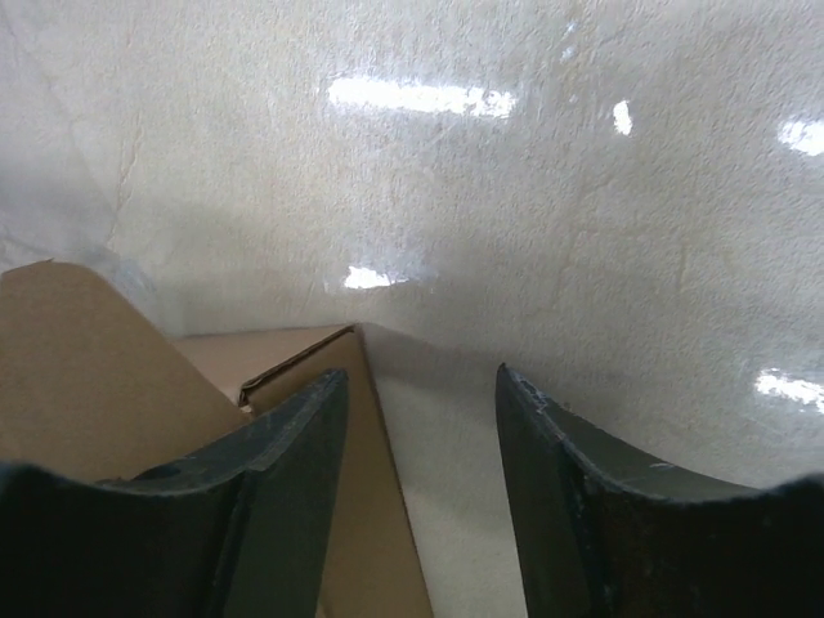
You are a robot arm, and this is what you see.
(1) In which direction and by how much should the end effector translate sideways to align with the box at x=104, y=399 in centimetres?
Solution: Left by 5.7 centimeters.
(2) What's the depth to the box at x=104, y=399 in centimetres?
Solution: Approximately 9.2 centimeters.
